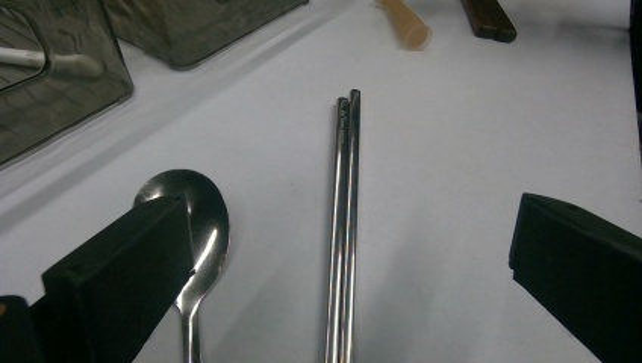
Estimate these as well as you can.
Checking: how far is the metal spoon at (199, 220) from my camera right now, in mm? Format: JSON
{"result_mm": 127}
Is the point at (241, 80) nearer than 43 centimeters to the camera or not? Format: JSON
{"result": true}
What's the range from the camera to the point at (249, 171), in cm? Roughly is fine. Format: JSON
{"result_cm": 16}
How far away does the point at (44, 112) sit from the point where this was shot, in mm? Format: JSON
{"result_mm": 149}
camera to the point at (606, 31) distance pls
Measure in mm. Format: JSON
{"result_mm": 325}
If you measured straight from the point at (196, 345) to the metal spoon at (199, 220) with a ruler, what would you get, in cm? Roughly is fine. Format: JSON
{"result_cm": 4}
